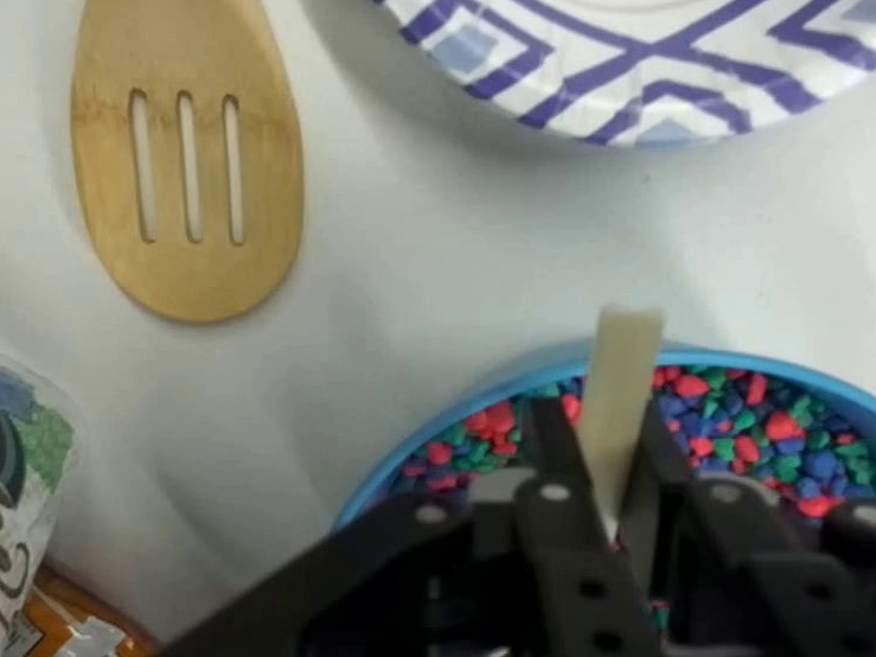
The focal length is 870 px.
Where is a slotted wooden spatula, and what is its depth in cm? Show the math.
Location: (187, 57)
Opposite edges: (71, 135), (300, 135)
Span in the image = 300 - 71 = 229 px
Actual span: about 5.9 cm
Depth = focal length * actual span / span in the image = 870 * 5.9 / 229 = 22.4 cm
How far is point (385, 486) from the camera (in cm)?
22.2
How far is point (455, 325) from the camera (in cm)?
25.7
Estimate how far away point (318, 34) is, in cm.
21.8
